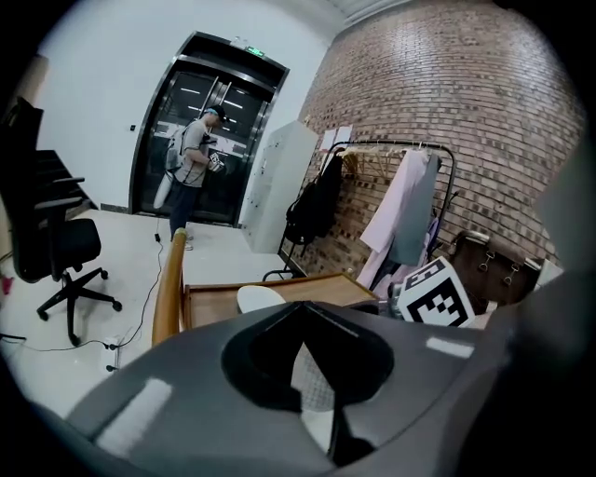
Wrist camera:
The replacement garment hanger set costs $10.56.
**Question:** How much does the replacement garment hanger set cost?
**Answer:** $10.56

**Question:** Which of the person near [192, 164] and point [254, 201] is at the greater distance from the camera?
**Answer:** My answer is point [254, 201].

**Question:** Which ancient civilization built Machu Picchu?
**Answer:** The Inca

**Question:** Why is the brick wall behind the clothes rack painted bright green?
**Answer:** It isn't green; the bricks are brownish.

**Question:** Depth to point [266, 192], please. (Unit: meters) No need to be exact.
**Answer:** About 1.8m.

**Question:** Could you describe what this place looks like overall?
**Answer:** It is an indoor room with a pale, shiny floor, white walls and one brick wall with a clothes rack in front of it. A person wearing a backpack stands near dark double doors, and a black office chair is on the left. Part of a grey gripper fills the foreground.

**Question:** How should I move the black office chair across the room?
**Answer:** Roll it gently, avoiding the floor cable.

